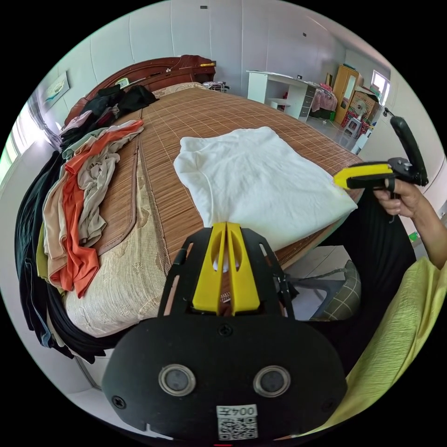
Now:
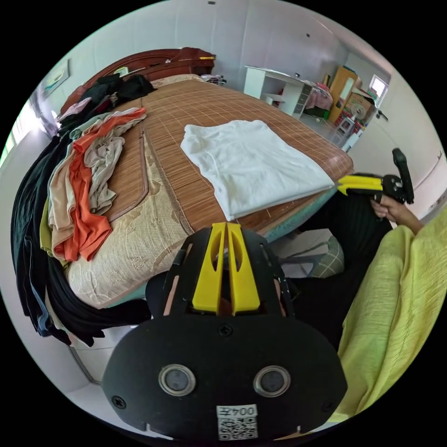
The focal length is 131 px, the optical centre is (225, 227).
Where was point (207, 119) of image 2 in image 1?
[206, 129]
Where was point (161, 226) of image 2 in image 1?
[144, 274]
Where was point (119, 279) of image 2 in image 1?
[109, 320]
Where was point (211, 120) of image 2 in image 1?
[211, 130]
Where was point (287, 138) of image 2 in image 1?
[297, 146]
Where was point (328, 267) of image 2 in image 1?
[344, 302]
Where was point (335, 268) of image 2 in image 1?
[351, 304]
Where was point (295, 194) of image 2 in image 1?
[312, 228]
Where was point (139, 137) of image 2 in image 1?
[134, 153]
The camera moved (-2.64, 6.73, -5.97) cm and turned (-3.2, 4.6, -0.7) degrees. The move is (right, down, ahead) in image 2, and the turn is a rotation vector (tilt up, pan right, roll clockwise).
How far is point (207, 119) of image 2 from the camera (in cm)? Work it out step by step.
In image 1: (206, 129)
Lens distortion: too large to triangulate
Estimated depth ~ 51.2 cm
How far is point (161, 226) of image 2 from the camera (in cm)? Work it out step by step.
In image 1: (144, 274)
Lens distortion: too large to triangulate
Estimated depth ~ 23.9 cm
